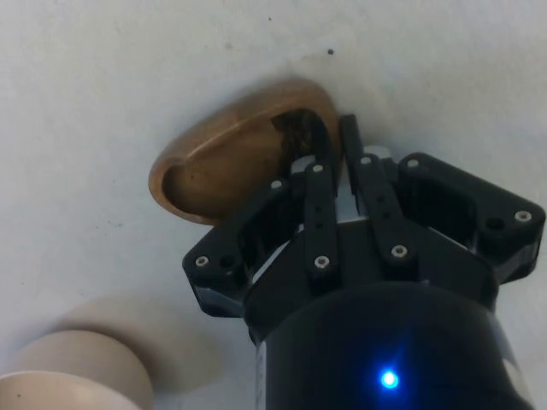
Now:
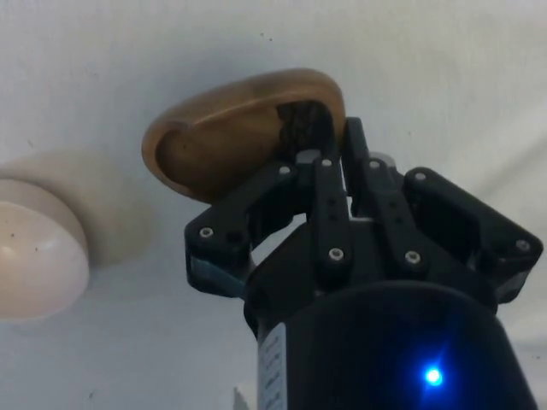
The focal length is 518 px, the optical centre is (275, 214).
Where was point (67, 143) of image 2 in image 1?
[113, 289]
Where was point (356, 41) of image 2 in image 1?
[395, 138]
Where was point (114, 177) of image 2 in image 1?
[166, 311]
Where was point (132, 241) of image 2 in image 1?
[204, 366]
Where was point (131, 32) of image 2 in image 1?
[137, 181]
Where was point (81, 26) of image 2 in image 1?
[89, 185]
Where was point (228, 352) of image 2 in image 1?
out of view
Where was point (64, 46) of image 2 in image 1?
[79, 205]
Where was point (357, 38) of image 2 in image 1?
[395, 135]
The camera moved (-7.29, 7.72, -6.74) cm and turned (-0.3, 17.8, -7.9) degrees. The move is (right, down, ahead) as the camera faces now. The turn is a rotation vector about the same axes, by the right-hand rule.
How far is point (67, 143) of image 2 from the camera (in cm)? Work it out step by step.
Match in image 1: (113, 289)
Lens distortion: small
Without the rotation = (113, 289) rotated by (0.3, -17.8, 7.9) degrees = (-100, 259)
Parallax in x = -100 - 67 = -167 px
Pixels from centre = -100 - 275 = -375 px
Depth = (focal length * move right - pixels from centre * move ahead) / parallax = (518 * (-7.29) - (-375) * (-6.74)) / (-167) = (-3776.22 - 2527.5) / (-167) = -6303.72 / (-167) = 37.7 cm
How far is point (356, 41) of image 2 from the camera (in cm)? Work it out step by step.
Match in image 1: (395, 138)
Lens distortion: small
Without the rotation = (395, 138) rotated by (0.3, -17.8, 7.9) degrees = (242, 143)
Parallax in x = 242 - 356 = -114 px
Pixels from centre = 242 - 275 = -33 px
Depth = (focal length * move right - pixels from centre * move ahead) / parallax = (518 * (-7.29) - (-33) * (-6.74)) / (-114) = (-3776.22 - 222.42) / (-114) = -3998.64 / (-114) = 35.1 cm
